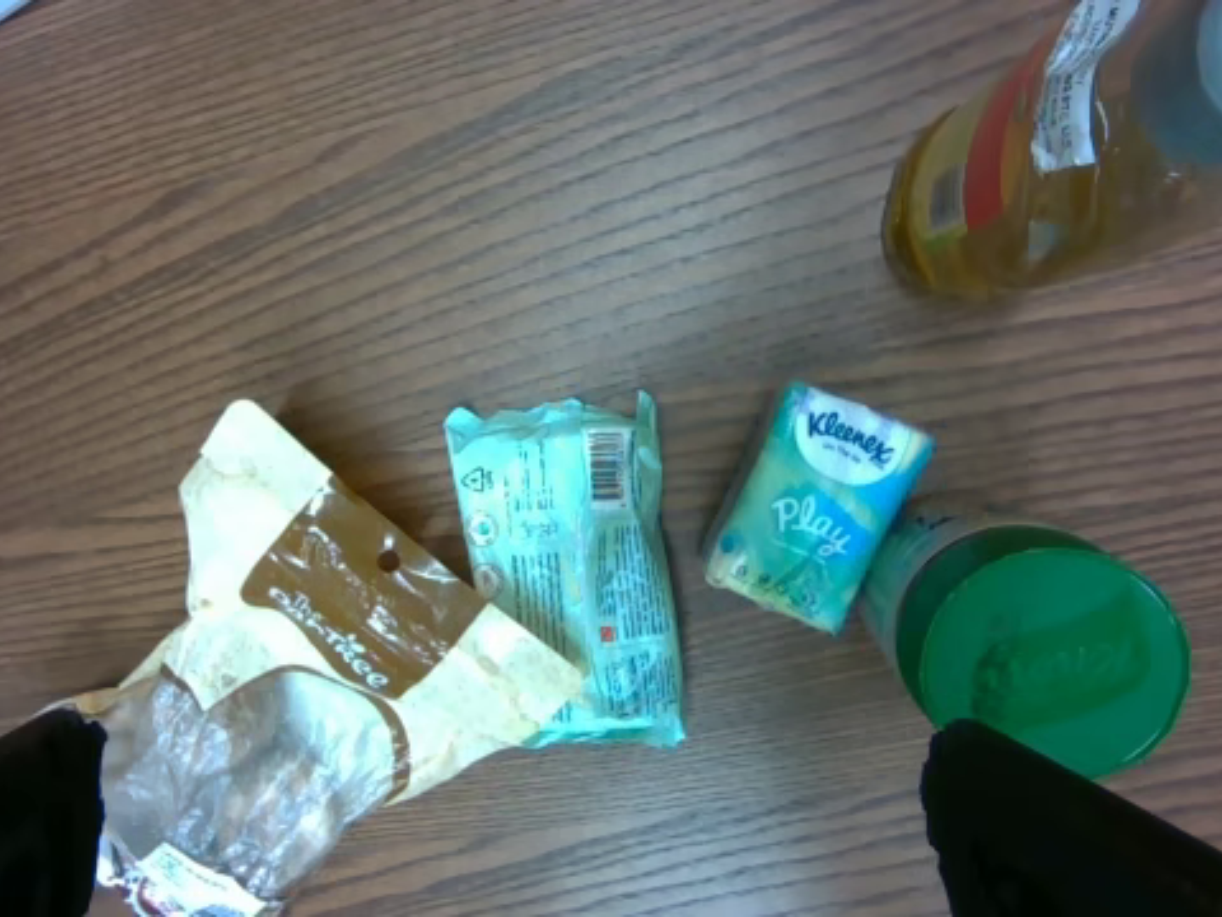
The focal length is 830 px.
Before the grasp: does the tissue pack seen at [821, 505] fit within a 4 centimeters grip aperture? no
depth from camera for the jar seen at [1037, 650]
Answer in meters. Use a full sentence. From the viewpoint of this photo, the jar seen at [1037, 650] is 0.213 meters away.
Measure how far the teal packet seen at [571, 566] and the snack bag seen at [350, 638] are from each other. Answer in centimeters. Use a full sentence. The teal packet seen at [571, 566] and the snack bag seen at [350, 638] sit about 8.1 centimeters from each other.
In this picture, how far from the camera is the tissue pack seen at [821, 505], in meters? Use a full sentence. The depth of the tissue pack seen at [821, 505] is 0.272 meters.
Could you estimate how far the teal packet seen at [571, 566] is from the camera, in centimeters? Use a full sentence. The z-distance from the camera to the teal packet seen at [571, 566] is 29.3 centimeters.
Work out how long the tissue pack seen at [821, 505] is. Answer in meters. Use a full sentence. Tip to tip, the tissue pack seen at [821, 505] measures about 0.074 meters.
